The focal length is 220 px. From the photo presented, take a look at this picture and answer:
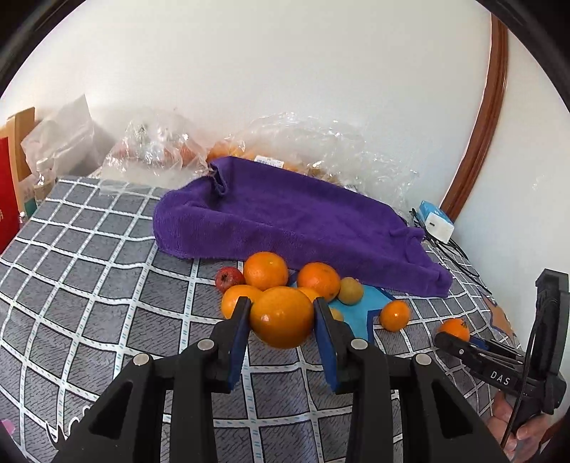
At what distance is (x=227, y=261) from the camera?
0.205 meters

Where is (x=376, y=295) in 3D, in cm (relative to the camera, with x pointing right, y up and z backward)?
(10.8, -5.5, -23.1)

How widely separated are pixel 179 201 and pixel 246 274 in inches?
3.69

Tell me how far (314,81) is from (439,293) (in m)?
0.490

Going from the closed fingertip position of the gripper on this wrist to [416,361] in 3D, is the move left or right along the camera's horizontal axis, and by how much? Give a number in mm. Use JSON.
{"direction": "right", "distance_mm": 50}

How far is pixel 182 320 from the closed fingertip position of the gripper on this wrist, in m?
0.075

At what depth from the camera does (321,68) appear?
1.207 feet

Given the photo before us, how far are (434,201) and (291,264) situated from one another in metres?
0.669

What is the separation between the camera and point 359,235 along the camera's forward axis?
324mm

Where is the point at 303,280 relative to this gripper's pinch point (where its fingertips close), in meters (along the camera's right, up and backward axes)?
(0.019, 0.006, -0.058)

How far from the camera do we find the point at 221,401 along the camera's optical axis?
0.342ft

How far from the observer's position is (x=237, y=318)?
0.310 feet

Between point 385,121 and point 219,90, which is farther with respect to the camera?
point 385,121

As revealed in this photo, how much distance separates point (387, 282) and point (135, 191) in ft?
1.107

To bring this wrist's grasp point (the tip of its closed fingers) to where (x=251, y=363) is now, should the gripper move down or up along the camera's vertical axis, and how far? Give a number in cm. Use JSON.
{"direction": "down", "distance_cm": 4.4}

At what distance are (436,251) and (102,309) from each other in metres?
0.542

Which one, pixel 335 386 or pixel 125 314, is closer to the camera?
pixel 335 386

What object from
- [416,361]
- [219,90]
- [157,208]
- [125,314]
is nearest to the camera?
[416,361]

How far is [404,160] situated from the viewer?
52.2 centimetres

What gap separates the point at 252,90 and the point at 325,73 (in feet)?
0.565

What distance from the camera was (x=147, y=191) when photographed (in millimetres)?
242

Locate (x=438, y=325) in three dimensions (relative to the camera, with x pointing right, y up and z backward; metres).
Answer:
(0.199, -0.100, -0.213)

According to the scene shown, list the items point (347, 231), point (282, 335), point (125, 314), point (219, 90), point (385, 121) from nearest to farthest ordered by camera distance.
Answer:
point (282, 335) < point (125, 314) < point (347, 231) < point (219, 90) < point (385, 121)

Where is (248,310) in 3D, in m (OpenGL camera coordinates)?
(-0.016, -0.031, -0.104)

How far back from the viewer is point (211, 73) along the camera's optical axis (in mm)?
352

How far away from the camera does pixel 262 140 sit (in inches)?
16.15

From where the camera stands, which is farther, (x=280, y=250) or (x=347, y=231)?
(x=347, y=231)
